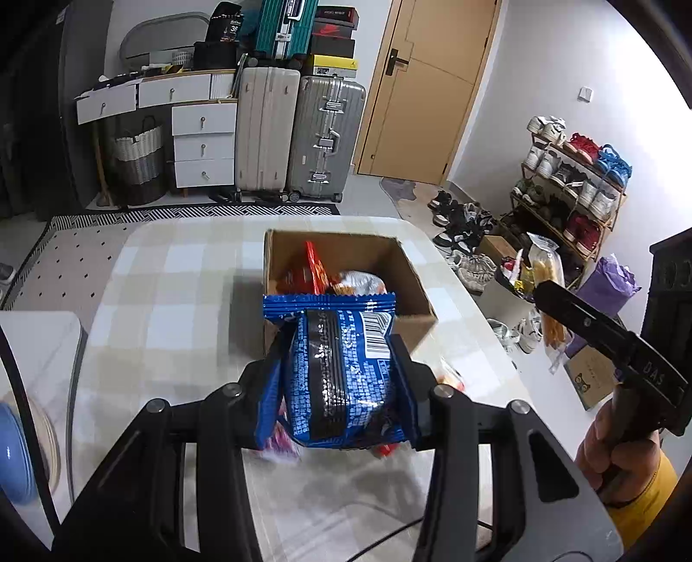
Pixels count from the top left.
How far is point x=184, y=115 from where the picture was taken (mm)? Approx. 992 mm.
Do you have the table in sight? Yes.
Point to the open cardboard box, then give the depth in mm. x=415, y=277, 374 mm
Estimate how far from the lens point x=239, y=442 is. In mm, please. Approx. 61 mm.
